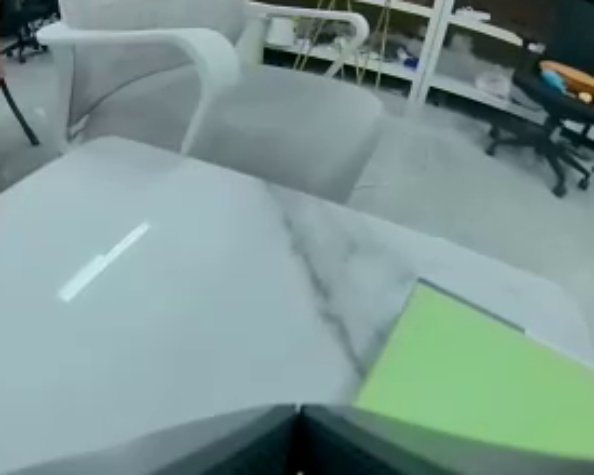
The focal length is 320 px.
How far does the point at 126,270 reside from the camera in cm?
19.3

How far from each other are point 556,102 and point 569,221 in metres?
0.529

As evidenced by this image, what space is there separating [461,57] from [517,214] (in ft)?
5.778

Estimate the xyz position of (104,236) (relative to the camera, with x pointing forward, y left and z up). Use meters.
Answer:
(0.212, 0.137, 0.001)

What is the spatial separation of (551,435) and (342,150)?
393 mm

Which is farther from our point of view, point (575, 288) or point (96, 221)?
point (575, 288)

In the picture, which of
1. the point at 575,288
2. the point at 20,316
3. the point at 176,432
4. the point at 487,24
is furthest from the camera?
the point at 487,24

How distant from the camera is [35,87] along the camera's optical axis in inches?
65.97

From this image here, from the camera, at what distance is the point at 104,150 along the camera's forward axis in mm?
299

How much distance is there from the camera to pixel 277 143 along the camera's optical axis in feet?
1.316

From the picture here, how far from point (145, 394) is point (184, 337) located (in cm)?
3.6

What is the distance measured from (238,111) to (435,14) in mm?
1913

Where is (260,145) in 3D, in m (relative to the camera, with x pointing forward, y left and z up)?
(0.391, 0.045, 0.113)

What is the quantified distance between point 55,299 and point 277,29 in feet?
7.918

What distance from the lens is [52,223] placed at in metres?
0.214

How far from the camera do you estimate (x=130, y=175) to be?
270mm

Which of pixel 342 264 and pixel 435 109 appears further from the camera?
pixel 435 109

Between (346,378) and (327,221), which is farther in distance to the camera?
(327,221)

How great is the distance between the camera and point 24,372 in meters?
0.133

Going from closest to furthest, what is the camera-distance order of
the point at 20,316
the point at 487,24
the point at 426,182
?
1. the point at 20,316
2. the point at 426,182
3. the point at 487,24

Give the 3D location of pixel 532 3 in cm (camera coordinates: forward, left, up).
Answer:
(176.2, -170.8, 171.4)

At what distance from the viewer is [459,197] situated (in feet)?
3.771

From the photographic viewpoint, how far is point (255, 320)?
0.180m
